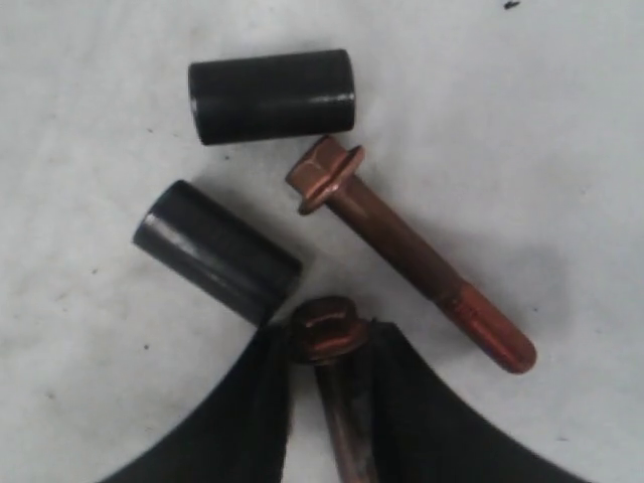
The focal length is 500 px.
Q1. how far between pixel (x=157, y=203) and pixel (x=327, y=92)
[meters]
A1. 0.042 meters

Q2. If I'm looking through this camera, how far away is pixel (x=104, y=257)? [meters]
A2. 0.119 meters

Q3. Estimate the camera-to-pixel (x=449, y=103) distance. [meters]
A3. 0.121 meters

